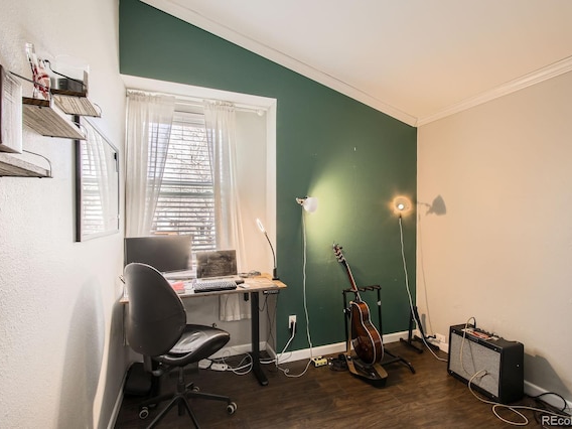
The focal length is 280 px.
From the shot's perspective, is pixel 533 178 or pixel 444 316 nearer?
pixel 533 178

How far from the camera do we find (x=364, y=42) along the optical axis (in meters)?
2.31

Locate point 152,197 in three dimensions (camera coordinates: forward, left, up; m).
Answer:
(2.51, 1.21, 0.15)

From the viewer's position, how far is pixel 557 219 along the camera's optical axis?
207cm

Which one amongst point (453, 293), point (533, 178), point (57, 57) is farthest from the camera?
point (453, 293)

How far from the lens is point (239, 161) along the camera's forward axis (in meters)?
2.88

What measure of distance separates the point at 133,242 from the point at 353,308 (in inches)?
78.2

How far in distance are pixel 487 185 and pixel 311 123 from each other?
5.72 ft

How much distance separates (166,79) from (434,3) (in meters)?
2.08

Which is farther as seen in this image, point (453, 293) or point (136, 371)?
point (453, 293)

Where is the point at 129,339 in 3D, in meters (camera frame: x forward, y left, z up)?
(1.72, 0.98, -0.78)

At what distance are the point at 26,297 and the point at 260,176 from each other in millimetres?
2257

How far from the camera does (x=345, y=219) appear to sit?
297cm

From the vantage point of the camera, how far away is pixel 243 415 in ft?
6.46

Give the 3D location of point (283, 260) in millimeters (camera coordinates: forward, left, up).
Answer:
(2721, 27, -451)

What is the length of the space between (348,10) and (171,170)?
6.64ft

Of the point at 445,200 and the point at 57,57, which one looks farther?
the point at 445,200

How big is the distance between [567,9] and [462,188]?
4.81ft

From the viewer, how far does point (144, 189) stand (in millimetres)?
2475

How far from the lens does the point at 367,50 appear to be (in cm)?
240

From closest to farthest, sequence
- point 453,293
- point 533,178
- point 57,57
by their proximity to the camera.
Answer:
point 57,57
point 533,178
point 453,293

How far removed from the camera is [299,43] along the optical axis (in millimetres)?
2481

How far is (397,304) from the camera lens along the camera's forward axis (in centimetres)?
322
